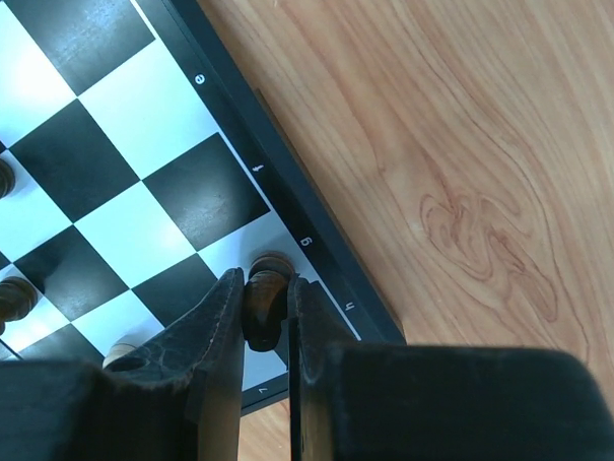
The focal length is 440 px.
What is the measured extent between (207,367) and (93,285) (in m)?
0.11

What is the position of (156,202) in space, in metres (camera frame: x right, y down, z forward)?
(-0.051, -0.009, 0.146)

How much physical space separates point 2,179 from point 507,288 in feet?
0.63

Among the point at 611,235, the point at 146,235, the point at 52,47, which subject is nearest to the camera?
the point at 52,47

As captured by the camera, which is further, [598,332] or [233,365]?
[598,332]

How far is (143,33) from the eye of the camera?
12.3cm

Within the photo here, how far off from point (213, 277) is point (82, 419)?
0.12 m

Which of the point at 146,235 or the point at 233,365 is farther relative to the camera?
the point at 146,235

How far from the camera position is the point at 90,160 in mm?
139

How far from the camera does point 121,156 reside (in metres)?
0.14

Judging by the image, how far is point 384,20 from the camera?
0.453ft

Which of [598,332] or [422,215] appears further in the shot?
[598,332]

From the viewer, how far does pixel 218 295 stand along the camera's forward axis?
117 millimetres

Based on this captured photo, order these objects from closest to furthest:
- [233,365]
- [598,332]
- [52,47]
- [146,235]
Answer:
[233,365] < [52,47] < [146,235] < [598,332]

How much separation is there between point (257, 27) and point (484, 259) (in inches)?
4.76

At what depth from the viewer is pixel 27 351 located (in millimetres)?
174

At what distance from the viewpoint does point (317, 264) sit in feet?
0.52

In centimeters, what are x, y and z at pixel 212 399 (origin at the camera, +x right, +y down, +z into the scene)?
(-1.6, 2.9, 7.4)

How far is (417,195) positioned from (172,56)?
0.10 meters

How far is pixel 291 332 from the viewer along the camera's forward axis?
0.308ft

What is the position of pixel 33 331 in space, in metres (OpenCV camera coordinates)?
(-0.110, 0.041, 0.169)

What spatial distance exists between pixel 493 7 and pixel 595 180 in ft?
0.24

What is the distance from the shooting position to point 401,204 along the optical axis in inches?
6.50
